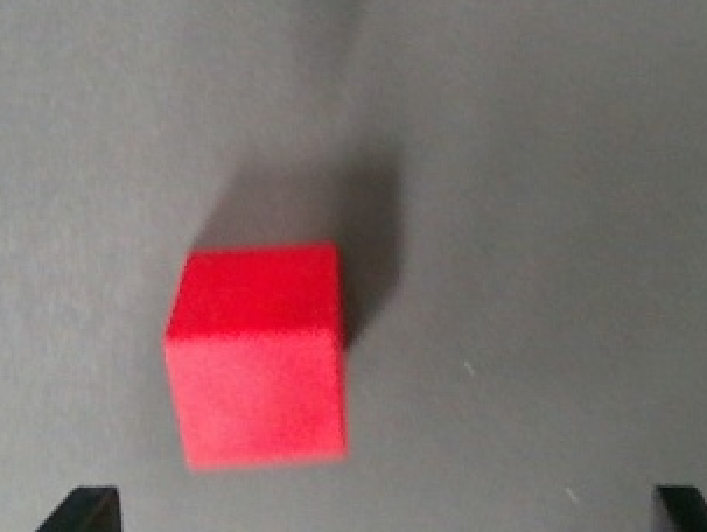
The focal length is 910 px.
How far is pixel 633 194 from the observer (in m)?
0.203

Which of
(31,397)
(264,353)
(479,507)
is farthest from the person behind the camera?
(479,507)

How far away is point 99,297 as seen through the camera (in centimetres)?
21.7

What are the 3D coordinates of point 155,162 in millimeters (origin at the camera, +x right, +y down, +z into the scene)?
(-43, -23, 199)

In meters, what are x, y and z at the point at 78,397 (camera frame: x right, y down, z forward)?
(-0.068, 0.032, 0.232)

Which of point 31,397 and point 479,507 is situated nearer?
point 31,397

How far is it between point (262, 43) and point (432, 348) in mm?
87

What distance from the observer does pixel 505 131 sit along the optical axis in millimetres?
195

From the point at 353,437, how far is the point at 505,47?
4.34 inches

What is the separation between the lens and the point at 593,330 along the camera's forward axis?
22.3 centimetres

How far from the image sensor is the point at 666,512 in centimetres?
13.6

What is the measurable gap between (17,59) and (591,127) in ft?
0.398

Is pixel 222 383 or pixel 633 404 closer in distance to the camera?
pixel 222 383

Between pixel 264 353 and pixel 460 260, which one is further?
pixel 460 260

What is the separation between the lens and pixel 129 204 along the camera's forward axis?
0.670 ft

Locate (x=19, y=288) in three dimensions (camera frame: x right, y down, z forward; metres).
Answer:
(-0.076, 0.005, 0.215)

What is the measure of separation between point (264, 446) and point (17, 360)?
69 millimetres

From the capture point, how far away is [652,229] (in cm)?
20.8

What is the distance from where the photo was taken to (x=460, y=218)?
20.6 cm

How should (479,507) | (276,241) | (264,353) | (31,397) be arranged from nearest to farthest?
(264,353), (276,241), (31,397), (479,507)

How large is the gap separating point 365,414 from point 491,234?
60 millimetres

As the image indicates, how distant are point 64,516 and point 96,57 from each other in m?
0.092

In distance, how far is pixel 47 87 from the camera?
190mm
